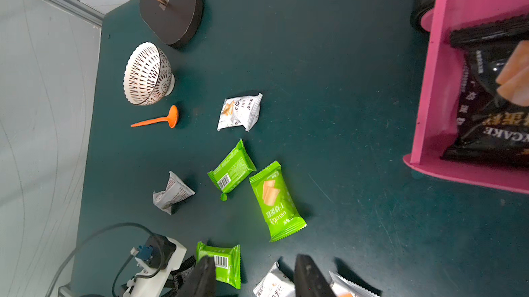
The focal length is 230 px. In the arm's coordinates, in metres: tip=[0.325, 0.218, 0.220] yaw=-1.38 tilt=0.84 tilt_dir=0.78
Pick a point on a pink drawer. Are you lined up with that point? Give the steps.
Pink drawer: pixel (440, 51)
Where the gripper would land if it went straight down: (342, 221)
Gap right in the picture ≈ 0.087 m
Gap up in the picture ≈ 0.111 m
Picture right, in the arm's axes = (cos(yaw), sin(yaw)) = (cos(-1.38), sin(-1.38)) = (0.190, -0.982)
Picture up, in the arm's axes = (-sin(yaw), cos(yaw)) = (0.982, 0.190)
Move = gap right * picture right + gap up * picture up = 0.087 * (0.190, -0.982) + 0.111 * (0.982, 0.190) = (0.126, -0.064) m
Goal = tip + move = (0.325, 0.218) + (0.126, -0.064) = (0.451, 0.154) m
Distance to move = sqrt(0.126^2 + (-0.064)^2) = 0.141 m
Lined up (within 0.02 m)? 0.141 >= 0.02, so no
